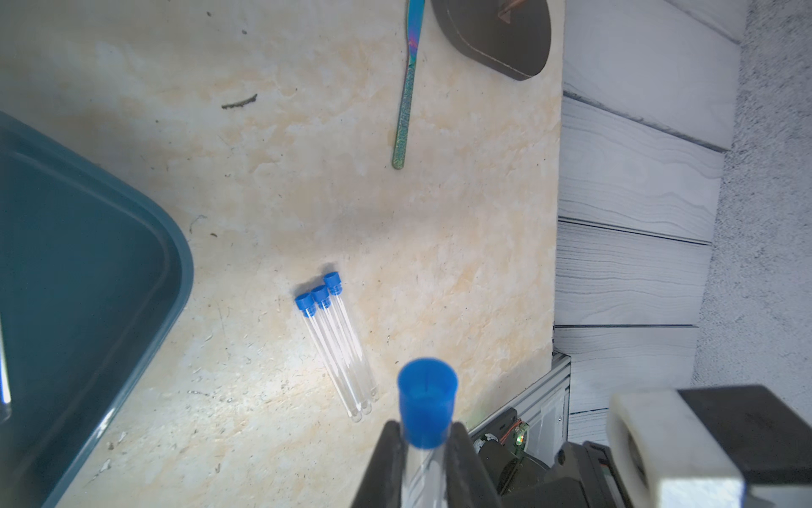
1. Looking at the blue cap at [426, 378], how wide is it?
1.4 cm
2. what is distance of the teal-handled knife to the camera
32.2 cm
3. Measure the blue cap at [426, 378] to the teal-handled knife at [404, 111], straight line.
31.2 cm
